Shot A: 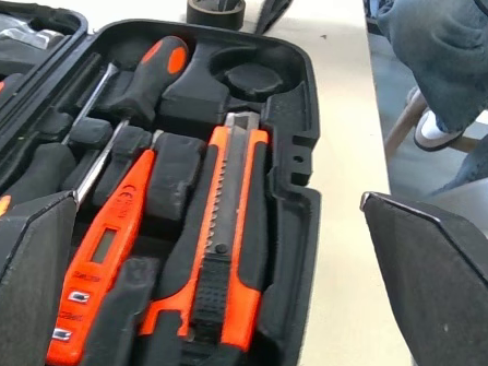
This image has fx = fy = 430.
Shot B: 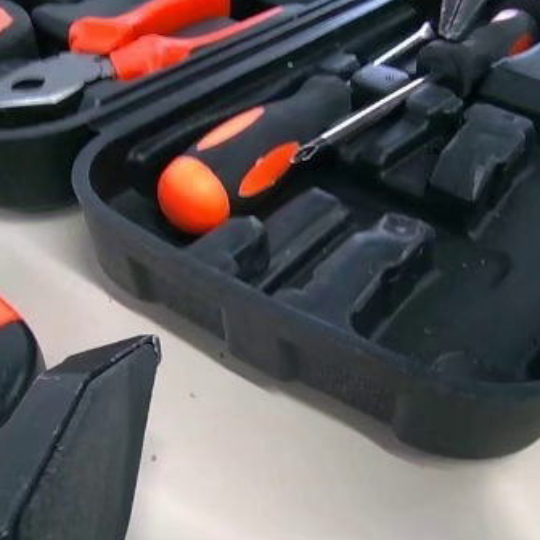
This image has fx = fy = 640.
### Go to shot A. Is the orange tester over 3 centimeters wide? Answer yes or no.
no

